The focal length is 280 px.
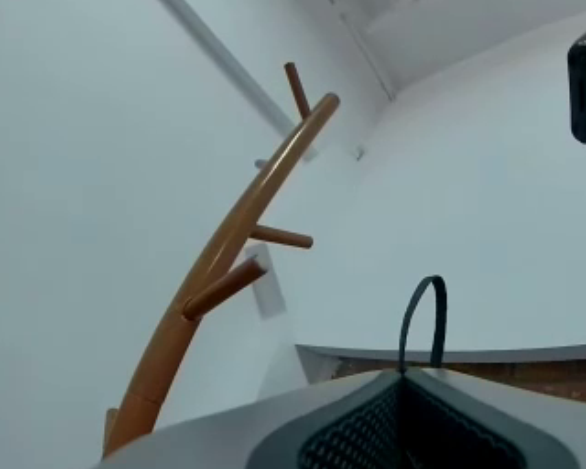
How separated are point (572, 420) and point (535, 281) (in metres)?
0.468

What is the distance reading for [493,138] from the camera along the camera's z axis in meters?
0.663

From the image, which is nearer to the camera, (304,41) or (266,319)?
(266,319)

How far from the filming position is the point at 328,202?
41.94 inches

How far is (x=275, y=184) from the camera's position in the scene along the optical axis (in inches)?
13.98

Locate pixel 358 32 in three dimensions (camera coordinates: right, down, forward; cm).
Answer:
(30.9, -123.1, 144.2)

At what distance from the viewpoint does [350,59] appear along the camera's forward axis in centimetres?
140.4

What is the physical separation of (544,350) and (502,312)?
0.102 metres

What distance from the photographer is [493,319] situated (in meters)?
0.381

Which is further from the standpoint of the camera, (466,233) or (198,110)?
(198,110)

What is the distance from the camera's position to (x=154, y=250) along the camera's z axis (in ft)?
2.597

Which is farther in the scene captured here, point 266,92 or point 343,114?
point 343,114

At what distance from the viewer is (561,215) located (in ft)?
1.213

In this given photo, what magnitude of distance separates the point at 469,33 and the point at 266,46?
3.654ft

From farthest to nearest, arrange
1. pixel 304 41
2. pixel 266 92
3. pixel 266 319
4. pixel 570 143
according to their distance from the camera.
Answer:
pixel 304 41 → pixel 266 92 → pixel 266 319 → pixel 570 143

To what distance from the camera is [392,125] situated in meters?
1.290

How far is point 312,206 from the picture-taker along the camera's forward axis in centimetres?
101.3

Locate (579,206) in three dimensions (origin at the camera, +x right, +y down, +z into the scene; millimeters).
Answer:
(542, -63, 343)

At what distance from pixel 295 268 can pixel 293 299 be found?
9.9 centimetres

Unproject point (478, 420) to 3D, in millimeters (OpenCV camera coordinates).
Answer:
(46, 52, 54)

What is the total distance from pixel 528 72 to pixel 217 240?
4.038ft

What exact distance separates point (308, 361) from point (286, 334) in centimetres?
10.5

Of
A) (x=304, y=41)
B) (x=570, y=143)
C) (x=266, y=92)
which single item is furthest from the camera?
(x=304, y=41)
